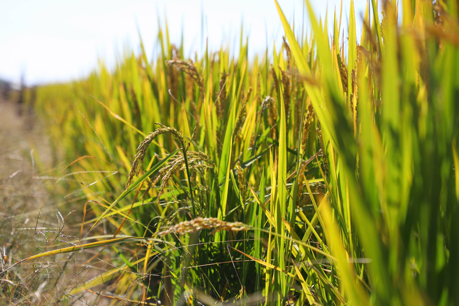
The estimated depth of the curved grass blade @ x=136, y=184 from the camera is sixty centimetres.
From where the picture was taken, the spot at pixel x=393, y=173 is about thirty-five centimetres away.
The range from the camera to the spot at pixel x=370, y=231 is thirty-two centimetres.
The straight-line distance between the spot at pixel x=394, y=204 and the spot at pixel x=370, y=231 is five centimetres.
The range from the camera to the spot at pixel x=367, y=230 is thirty-two centimetres.
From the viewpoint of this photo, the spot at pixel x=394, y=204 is thirty-four centimetres away.
